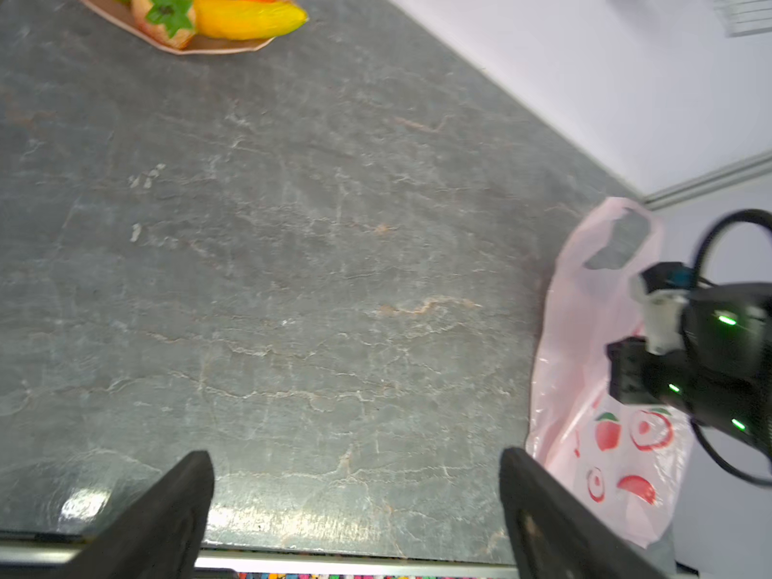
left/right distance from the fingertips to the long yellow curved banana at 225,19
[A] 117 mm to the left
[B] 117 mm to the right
[A] 117 mm to the left
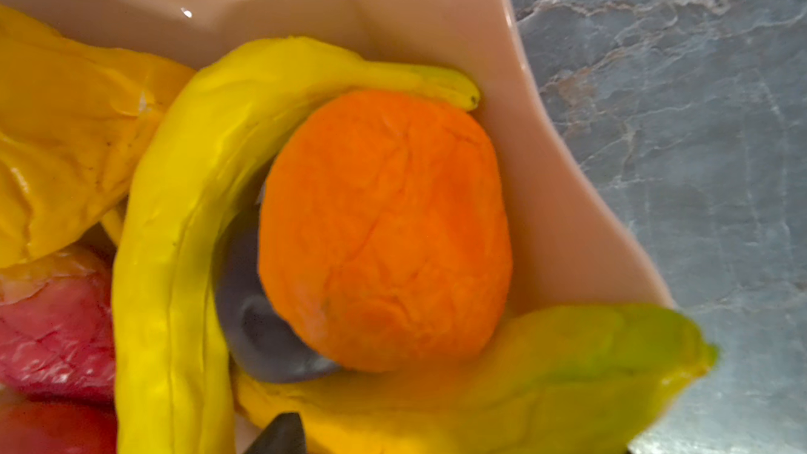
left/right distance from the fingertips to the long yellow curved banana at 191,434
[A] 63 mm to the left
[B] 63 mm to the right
[A] 63 mm to the left
